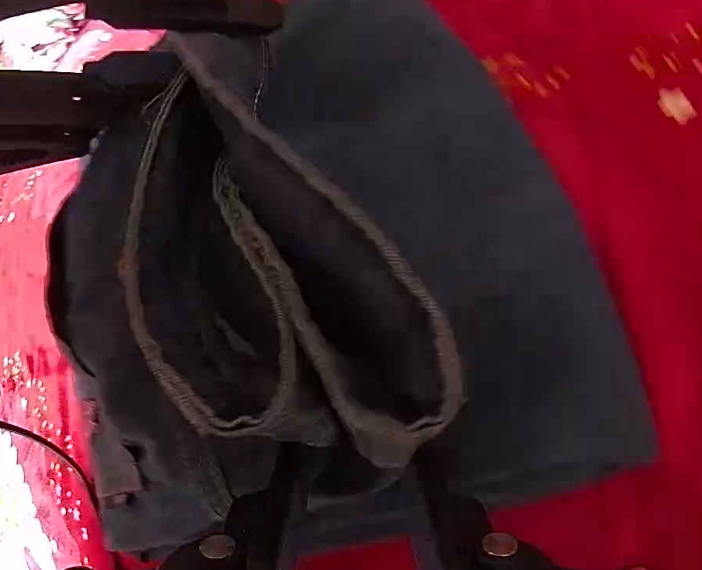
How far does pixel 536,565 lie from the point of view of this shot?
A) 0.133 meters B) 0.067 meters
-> B
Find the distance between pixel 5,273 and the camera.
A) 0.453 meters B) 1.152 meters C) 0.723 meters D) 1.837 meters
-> A
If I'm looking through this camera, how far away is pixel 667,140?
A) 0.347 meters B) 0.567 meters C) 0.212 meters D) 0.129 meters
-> D
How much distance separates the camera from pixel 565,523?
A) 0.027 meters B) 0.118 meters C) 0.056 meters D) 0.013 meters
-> B
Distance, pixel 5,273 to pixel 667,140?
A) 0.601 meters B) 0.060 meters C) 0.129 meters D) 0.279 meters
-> A
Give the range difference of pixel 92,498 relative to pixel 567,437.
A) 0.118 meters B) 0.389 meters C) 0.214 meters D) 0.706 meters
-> A
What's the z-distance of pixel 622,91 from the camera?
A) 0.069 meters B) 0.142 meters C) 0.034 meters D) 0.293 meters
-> B
